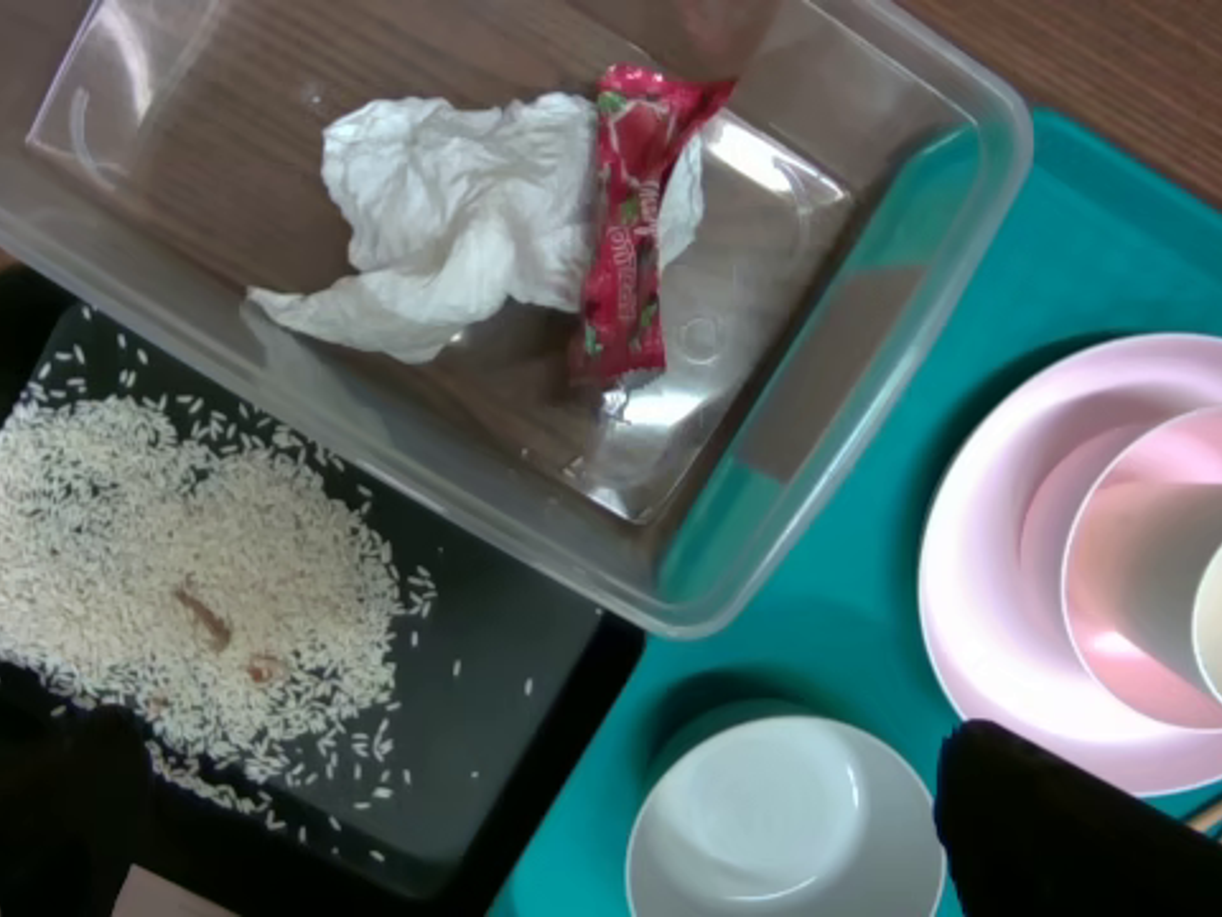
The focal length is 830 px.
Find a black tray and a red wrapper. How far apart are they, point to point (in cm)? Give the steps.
Black tray: pixel (512, 625), depth ≈ 34.3 cm
Red wrapper: pixel (655, 110), depth ≈ 29.4 cm
Gap in the image plane ≈ 20.0 cm
Depth gap = 34.3 − 29.4 = 4.9 cm
Straight-line distance = √(gap in the image plane² + depth gap²) = √(20.0² + 4.9²) = 20.6 cm
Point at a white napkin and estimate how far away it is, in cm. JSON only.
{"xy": [462, 187], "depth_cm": 28.6}
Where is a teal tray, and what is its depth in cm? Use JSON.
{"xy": [1118, 258], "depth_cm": 32.8}
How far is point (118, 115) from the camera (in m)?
0.32
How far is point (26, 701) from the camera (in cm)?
34.2
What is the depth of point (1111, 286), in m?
0.33
